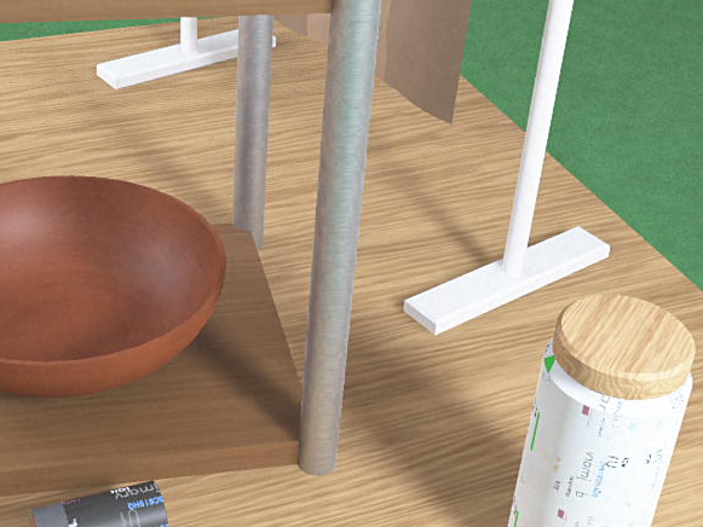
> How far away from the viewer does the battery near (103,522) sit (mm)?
~602 mm
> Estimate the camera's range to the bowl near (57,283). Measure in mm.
~767 mm
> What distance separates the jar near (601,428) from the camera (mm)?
~558 mm
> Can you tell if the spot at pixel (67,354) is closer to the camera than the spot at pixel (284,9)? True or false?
false
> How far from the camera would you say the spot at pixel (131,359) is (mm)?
~644 mm
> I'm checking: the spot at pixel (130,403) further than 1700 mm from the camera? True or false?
false
